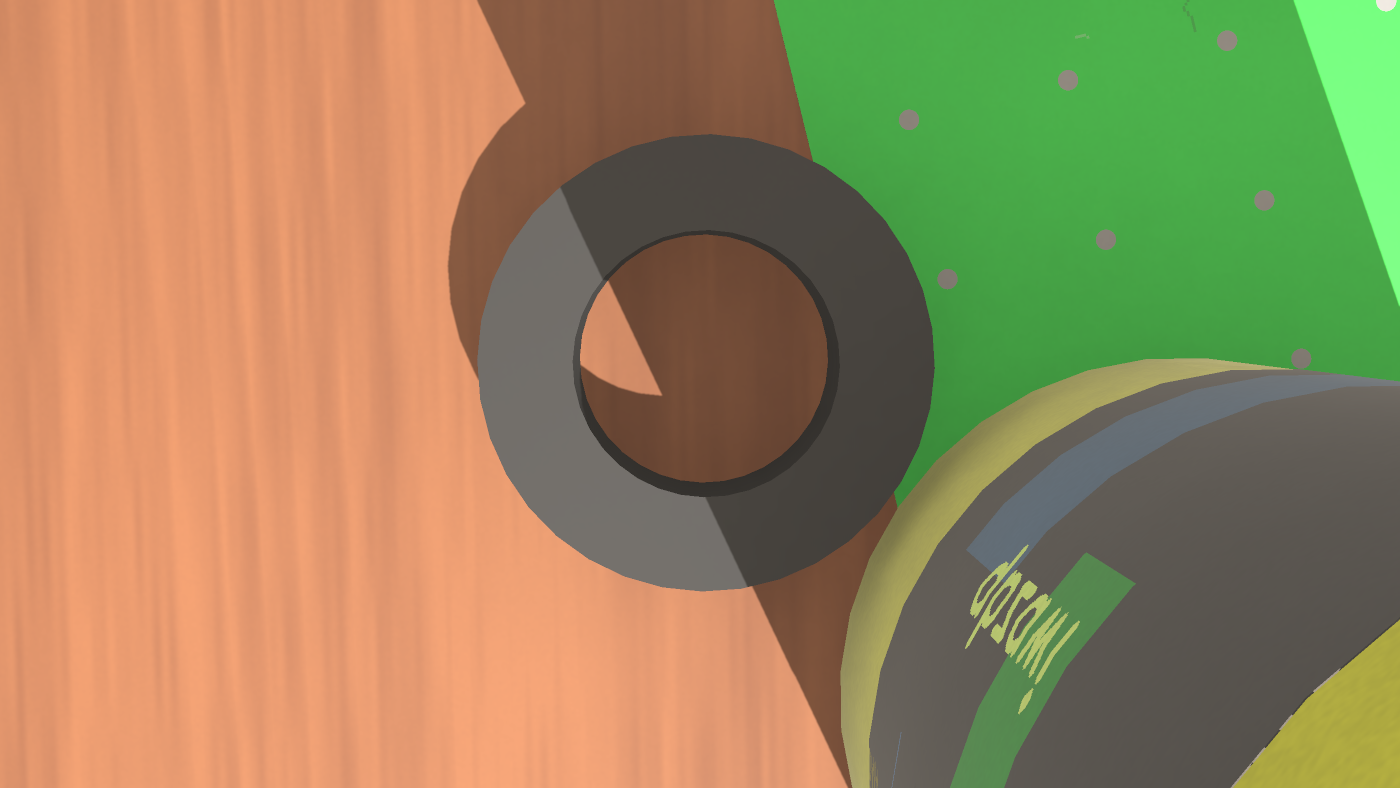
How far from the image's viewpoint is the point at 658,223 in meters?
0.243

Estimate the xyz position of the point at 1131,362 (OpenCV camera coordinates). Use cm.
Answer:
(5.6, -0.4, 26.3)

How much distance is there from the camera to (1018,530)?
196mm

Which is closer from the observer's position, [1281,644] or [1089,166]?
[1281,644]

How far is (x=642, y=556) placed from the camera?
24.5 centimetres

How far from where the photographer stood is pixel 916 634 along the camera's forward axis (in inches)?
8.28

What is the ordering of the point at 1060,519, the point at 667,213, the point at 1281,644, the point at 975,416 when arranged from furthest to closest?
the point at 975,416 > the point at 667,213 > the point at 1060,519 > the point at 1281,644

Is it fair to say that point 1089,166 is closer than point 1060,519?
No

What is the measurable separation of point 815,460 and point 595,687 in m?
0.046

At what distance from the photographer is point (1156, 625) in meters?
0.140

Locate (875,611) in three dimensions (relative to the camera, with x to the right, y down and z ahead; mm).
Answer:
(21, 26, 244)

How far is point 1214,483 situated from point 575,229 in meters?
0.103

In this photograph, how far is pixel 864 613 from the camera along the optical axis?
0.253 meters

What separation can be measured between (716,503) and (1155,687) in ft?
0.385

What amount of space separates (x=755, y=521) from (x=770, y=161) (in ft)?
0.141

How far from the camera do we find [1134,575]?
15.3 centimetres

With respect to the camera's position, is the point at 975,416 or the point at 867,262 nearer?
the point at 867,262

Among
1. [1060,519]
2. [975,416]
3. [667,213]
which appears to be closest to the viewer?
[1060,519]

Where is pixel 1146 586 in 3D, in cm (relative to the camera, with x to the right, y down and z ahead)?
(3.2, 1.4, 14.8)

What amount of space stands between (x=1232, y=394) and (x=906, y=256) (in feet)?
0.184

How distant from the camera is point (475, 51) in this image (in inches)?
10.29

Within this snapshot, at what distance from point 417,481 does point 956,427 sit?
0.070 m

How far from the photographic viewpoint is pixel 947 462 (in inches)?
10.11
